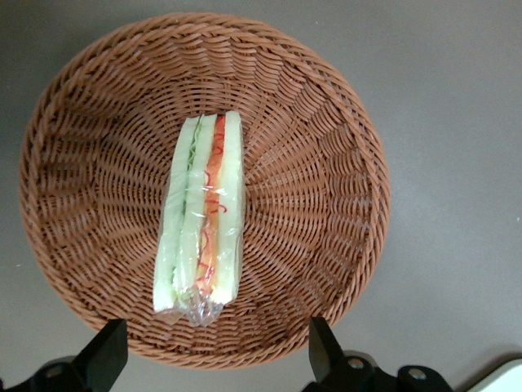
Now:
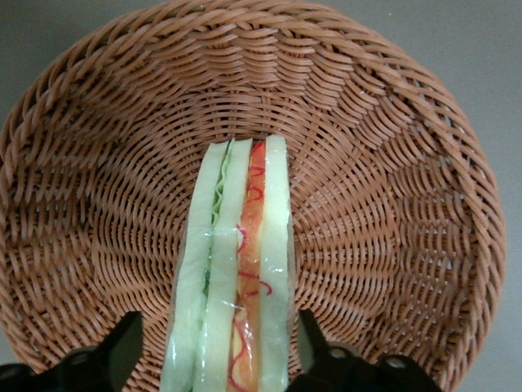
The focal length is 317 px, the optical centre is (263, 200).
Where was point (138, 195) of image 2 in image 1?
[133, 159]
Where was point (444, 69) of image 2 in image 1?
[358, 62]
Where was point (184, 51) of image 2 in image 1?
[166, 51]
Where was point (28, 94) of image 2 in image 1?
[55, 81]
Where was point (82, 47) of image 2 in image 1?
[94, 48]
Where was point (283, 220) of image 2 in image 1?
[236, 166]
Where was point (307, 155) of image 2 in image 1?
[258, 126]
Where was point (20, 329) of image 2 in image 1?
[49, 257]
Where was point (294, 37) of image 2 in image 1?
[241, 42]
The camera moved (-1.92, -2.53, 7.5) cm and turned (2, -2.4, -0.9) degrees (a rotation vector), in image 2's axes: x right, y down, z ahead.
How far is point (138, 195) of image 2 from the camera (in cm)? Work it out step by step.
In image 1: (133, 159)
Lens distortion: small
Corrected for the turn = (133, 159) rotated by (-2, 2.4, 0.9) degrees = (149, 169)
Shift in y = 169 - 195 = -26 px
Pixels from centre = 169 - 200 = -31 px
Depth = (focal length * move down - pixels from centre * move ahead) / shift = (317 * (-2.53) - (-31) * 7.5) / (-26) = (-802.01 - (-232.5)) / (-26) = -569.51 / (-26) = 21.9 cm
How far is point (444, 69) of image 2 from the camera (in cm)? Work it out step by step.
In image 1: (358, 62)
Lens distortion: small
Corrected for the turn = (358, 62) rotated by (-2, 2.4, 0.9) degrees = (373, 75)
Shift in x = 373 - 444 = -71 px
Pixels from centre = 373 - 263 = 110 px
Depth = (focal length * move right - pixels from centre * move ahead) / shift = (317 * (-1.92) - 110 * 7.5) / (-71) = (-608.64 - 825) / (-71) = -1433.64 / (-71) = 20.2 cm
